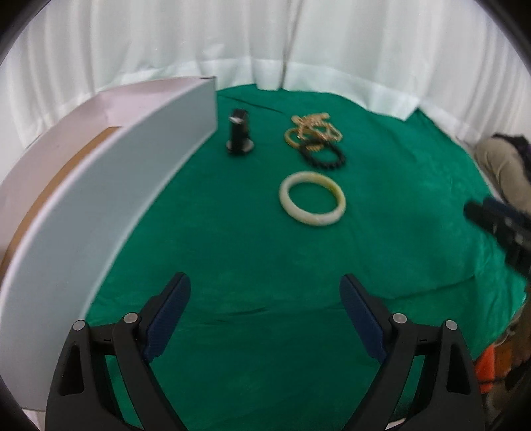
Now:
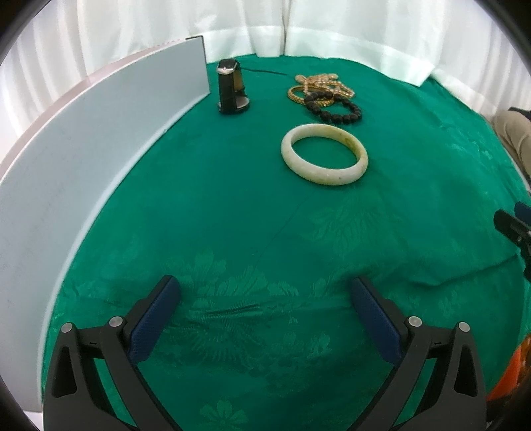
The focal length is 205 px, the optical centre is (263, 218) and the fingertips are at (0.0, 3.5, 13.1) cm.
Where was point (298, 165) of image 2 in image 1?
[292, 209]
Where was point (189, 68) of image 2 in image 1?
[202, 108]
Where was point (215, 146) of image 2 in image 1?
[227, 187]
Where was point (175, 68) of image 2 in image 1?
[192, 109]
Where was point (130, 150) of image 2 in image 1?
[153, 182]
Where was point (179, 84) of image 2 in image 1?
[194, 123]
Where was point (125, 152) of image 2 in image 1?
[150, 186]
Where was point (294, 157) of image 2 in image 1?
[288, 202]
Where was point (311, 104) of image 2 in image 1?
[304, 149]
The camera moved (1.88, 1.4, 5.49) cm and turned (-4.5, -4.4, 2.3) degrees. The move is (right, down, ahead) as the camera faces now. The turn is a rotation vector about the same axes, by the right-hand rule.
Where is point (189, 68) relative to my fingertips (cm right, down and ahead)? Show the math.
In image 1: (202, 108)
Lens distortion: too large to triangulate
Estimated depth ≈ 19.5 cm
Right of the camera ≈ -9.4 cm
Down from the camera ≈ -19.0 cm
Offset = (right, down, depth) − fingertips = (-9.4, -19.0, 19.5) − (0.0, 3.5, 13.1) = (-9.4, -22.5, 6.4) cm
Would the fingertips close on that exact spot? no
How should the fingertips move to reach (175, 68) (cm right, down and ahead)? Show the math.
In image 1: (192, 109)
Lens distortion: too large to triangulate
Estimated depth ≈ 17.5 cm
Right of the camera ≈ -10.2 cm
Down from the camera ≈ -17.5 cm
Offset = (right, down, depth) − fingertips = (-10.2, -17.5, 17.5) − (0.0, 3.5, 13.1) = (-10.2, -21.0, 4.4) cm
Would the fingertips close on that exact spot? no
